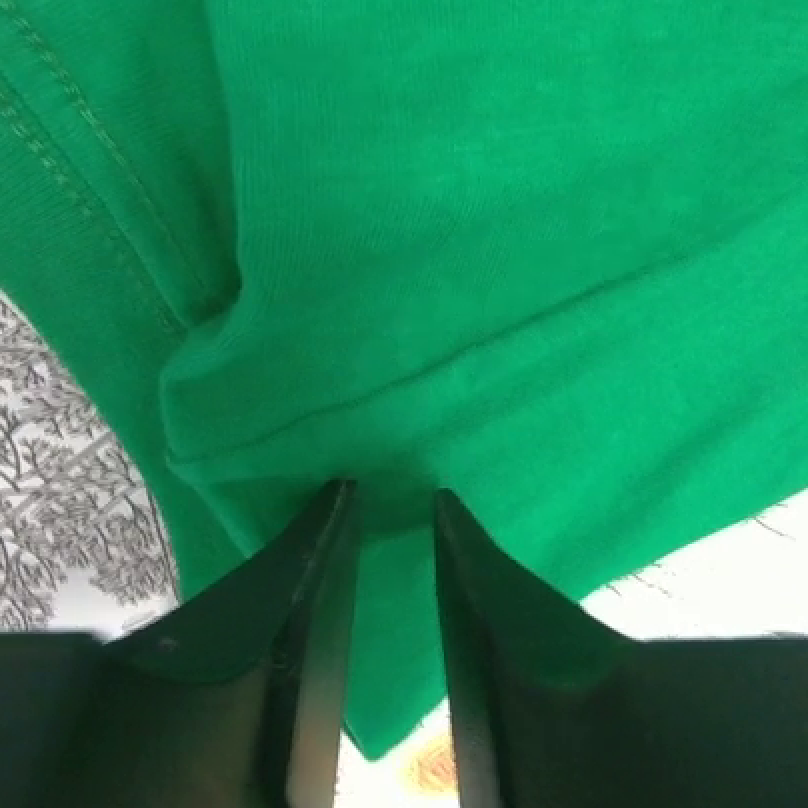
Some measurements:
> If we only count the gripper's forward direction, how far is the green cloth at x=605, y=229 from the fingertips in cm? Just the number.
2.4
